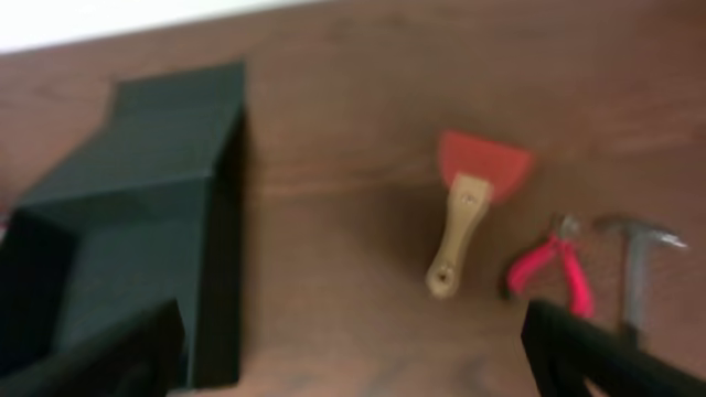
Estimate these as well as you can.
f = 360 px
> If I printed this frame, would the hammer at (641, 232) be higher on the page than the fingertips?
yes
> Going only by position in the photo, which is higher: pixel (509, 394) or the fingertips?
the fingertips
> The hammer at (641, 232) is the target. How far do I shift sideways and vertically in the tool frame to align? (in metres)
0.281 m right / 0.102 m down
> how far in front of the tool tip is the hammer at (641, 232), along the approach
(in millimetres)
about 228 mm
